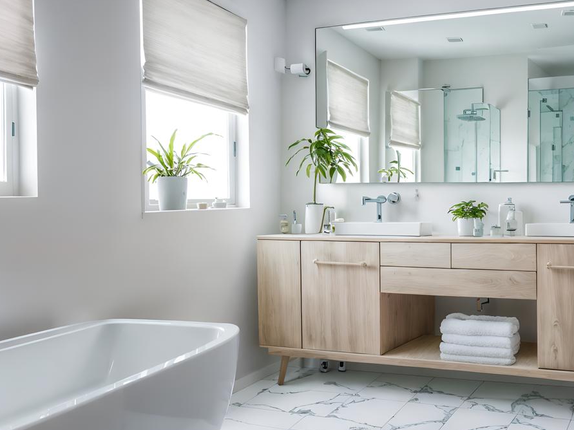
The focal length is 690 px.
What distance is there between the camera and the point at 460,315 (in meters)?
3.56

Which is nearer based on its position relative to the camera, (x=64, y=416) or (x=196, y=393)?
(x=64, y=416)

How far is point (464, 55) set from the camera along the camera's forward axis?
3927 mm

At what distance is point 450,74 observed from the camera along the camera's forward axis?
3.96m

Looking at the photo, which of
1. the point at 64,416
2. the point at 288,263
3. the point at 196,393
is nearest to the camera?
the point at 64,416

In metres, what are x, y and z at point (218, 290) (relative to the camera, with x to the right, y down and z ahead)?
(-0.36, 0.40, 3.64)

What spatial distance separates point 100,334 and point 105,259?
365mm

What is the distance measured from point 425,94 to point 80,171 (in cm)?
217

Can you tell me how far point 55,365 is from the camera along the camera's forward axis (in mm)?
2390

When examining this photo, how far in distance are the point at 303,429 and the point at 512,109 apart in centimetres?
207

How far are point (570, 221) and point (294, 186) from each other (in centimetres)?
163

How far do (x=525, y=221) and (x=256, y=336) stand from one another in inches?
65.8

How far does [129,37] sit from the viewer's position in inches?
118

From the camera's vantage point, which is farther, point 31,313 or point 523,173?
point 523,173

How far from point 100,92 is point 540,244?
210cm

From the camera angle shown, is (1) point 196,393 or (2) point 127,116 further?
(2) point 127,116

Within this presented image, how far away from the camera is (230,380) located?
2.30m

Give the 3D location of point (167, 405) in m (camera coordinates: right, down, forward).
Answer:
(-0.34, 0.54, 1.96)

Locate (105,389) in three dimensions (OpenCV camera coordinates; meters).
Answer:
(-0.45, 0.43, 1.70)

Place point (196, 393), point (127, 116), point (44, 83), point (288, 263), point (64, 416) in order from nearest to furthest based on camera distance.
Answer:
point (64, 416)
point (196, 393)
point (44, 83)
point (127, 116)
point (288, 263)

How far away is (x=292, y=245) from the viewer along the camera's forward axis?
12.3ft

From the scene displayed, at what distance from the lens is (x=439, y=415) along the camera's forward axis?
10.7ft

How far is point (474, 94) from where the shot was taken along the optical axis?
3899 millimetres
